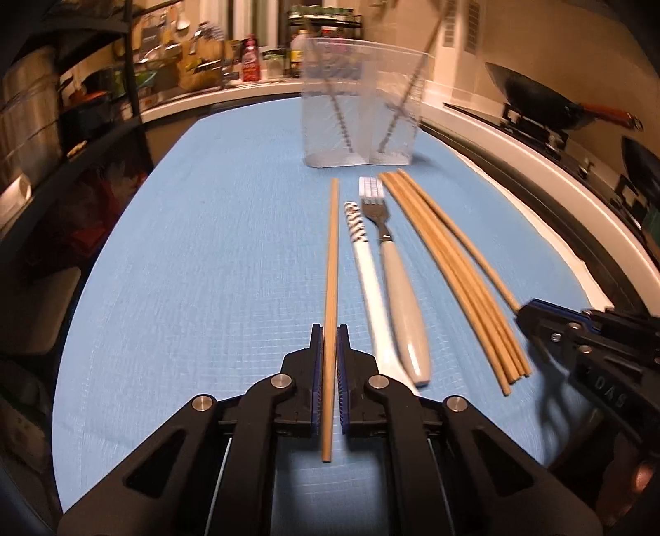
Prompt: camera to the surface at (159, 119) distance pls
A: 63.1 cm
B: 90.4 cm
C: 44.0 cm
D: 129.5 cm
Response: A

Prompt: Estimate depth: the surface at (467, 347).
A: 7.2 cm
B: 12.5 cm
Response: B

Prompt: the depth at the surface at (335, 350)?
A: 12.3 cm
B: 7.9 cm
Response: A

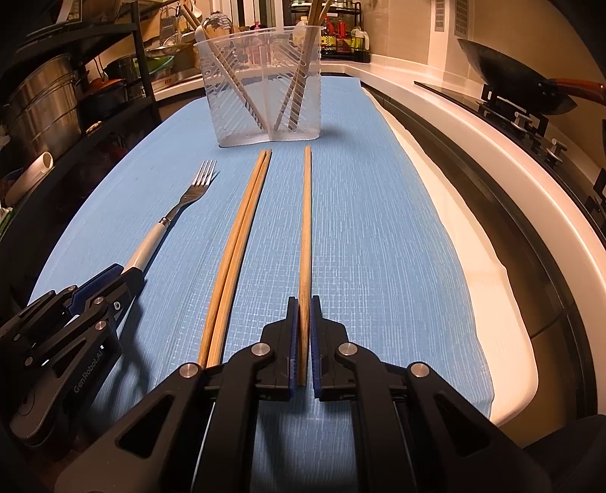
Prompt: camera to the surface at (417, 93) distance pls
A: 57.8 cm
B: 31.9 cm
Response: B

Prompt: Estimate depth: the surface at (135, 233).
A: 18.0 cm
B: 8.9 cm
C: 4.4 cm
D: 2.1 cm
Response: A

Prompt: the depth at the surface at (205, 77)?
A: 13.7 cm
B: 21.0 cm
C: 32.2 cm
D: 8.9 cm
Response: B

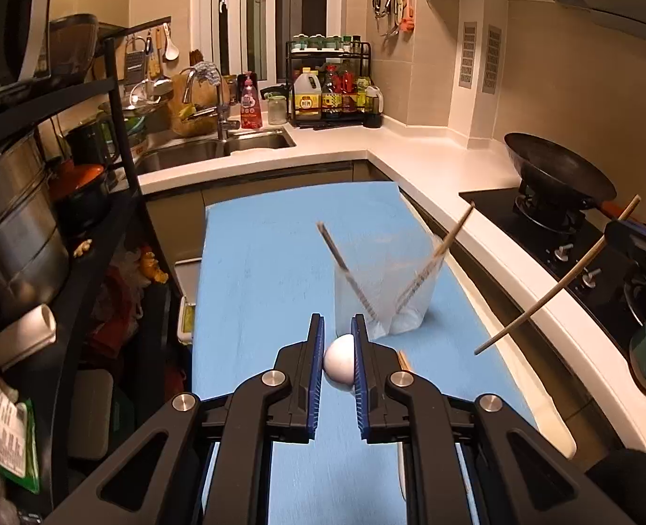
Prompt: camera to the surface at (127, 410) distance pls
A: 52.5 cm
B: 99.8 cm
C: 27.6 cm
Response: A

Prompt: Estimate depth: the surface at (205, 16).
A: 202.4 cm
B: 424.8 cm
C: 96.4 cm
Response: C

Prompt: the depth at the surface at (284, 227)?
A: 109.4 cm
B: 41.0 cm
C: 67.0 cm
Response: C

